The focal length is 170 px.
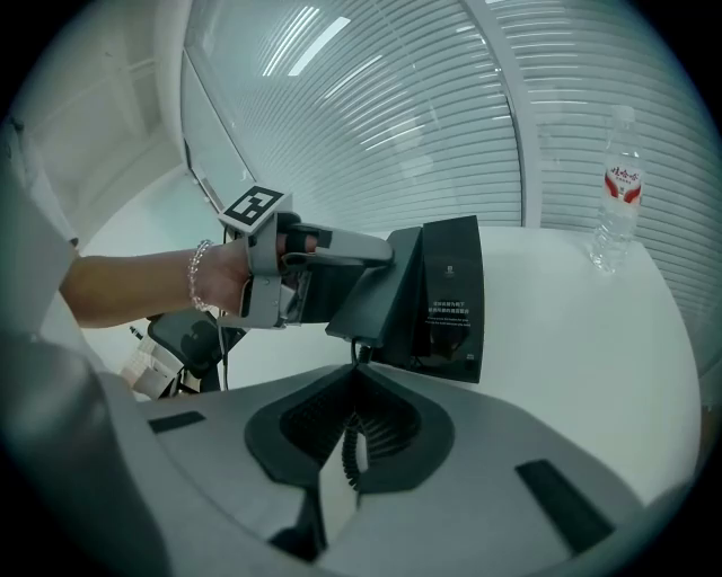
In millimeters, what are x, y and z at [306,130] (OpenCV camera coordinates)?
(-182, -505, 428)

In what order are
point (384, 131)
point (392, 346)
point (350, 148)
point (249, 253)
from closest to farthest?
point (249, 253), point (392, 346), point (384, 131), point (350, 148)

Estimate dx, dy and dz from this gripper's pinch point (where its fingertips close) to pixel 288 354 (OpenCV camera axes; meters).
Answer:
(-0.134, 0.081, 0.190)

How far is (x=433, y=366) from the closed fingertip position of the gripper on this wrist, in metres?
0.091

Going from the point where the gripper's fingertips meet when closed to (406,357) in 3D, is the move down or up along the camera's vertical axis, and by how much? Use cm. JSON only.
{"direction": "down", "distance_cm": 2.4}

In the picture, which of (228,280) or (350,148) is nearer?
(228,280)

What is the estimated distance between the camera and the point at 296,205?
75.1 centimetres

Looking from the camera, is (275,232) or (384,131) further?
(384,131)

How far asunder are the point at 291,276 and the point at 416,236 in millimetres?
162

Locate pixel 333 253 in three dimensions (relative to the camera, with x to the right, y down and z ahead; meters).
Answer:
(-0.027, -0.030, 0.159)

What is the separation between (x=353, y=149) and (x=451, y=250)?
437 millimetres

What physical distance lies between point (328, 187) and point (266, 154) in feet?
1.249

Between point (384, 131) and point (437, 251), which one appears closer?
point (437, 251)

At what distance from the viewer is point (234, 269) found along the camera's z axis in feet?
0.477

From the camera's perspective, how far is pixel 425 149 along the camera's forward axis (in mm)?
320

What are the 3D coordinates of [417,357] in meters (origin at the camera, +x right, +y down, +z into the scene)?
(0.057, 0.074, 0.160)

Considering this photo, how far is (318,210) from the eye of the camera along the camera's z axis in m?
0.687

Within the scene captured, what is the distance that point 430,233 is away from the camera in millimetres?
209

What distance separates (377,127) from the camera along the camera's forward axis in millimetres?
337

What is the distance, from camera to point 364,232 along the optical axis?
0.631m

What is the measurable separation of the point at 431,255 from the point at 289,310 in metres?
0.173

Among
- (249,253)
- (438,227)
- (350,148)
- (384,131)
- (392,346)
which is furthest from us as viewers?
(350,148)

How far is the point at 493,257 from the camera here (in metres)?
0.256

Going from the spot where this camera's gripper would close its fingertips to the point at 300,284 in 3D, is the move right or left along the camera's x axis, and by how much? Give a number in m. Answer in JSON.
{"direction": "left", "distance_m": 0.064}

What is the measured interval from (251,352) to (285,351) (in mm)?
113

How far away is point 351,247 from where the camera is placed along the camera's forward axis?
16.3 centimetres

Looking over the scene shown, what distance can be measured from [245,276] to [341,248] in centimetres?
10.1
